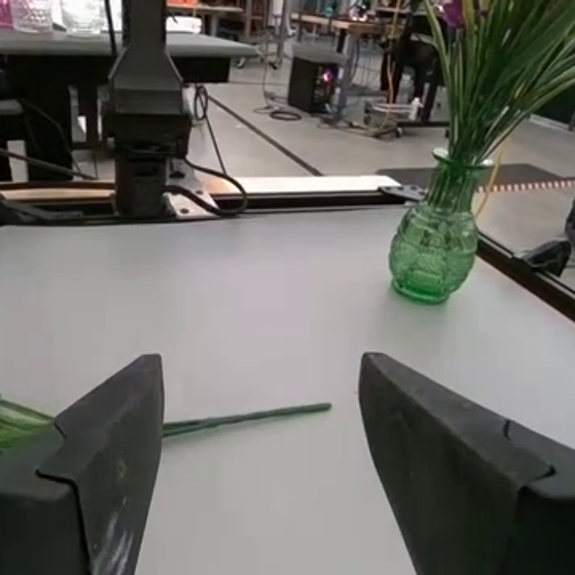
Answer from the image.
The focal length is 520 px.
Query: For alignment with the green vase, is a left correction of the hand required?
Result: No
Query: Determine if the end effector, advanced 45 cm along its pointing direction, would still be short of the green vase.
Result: No
